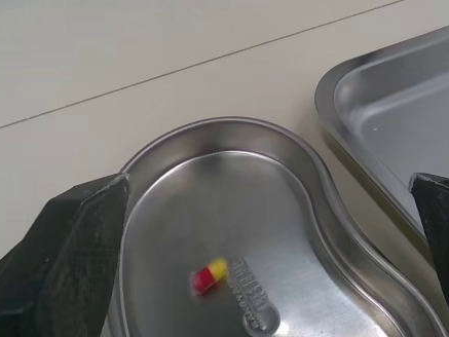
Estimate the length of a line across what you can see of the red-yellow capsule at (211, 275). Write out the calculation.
True size ~ 1.9 cm
Opposite edges: (191, 288), (228, 265)
Size in the image = sqrt((228 - 191)**2 + (288 - 265)**2) = 44 px
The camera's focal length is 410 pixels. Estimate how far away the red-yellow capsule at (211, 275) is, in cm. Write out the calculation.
Distance = focal length * true size / size in the image = 410 * 1.9 / 44 = 17.7 cm
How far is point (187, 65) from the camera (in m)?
0.294
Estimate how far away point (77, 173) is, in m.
0.228
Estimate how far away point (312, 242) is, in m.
0.183
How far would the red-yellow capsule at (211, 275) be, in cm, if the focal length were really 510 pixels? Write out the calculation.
Distance = focal length * true size / size in the image = 510 * 1.9 / 44 = 22.0 cm
